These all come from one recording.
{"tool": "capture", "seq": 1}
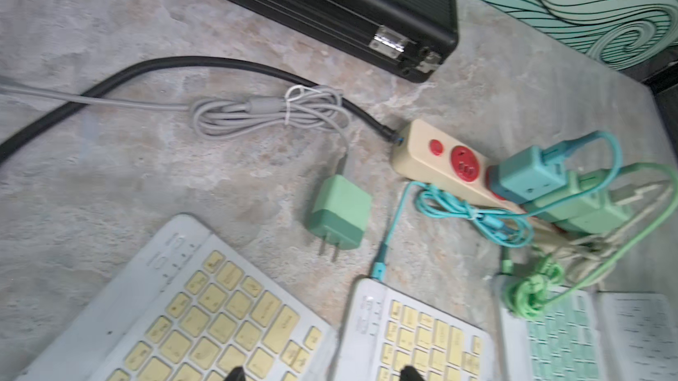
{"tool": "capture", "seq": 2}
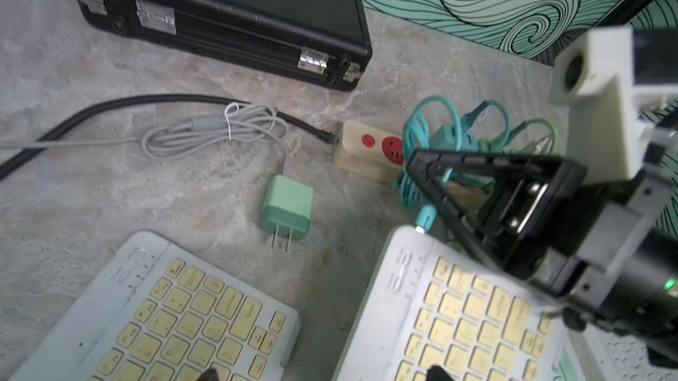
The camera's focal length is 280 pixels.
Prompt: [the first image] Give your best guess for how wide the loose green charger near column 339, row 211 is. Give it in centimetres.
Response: 4.6

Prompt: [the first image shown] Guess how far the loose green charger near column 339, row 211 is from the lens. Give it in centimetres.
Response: 21.4

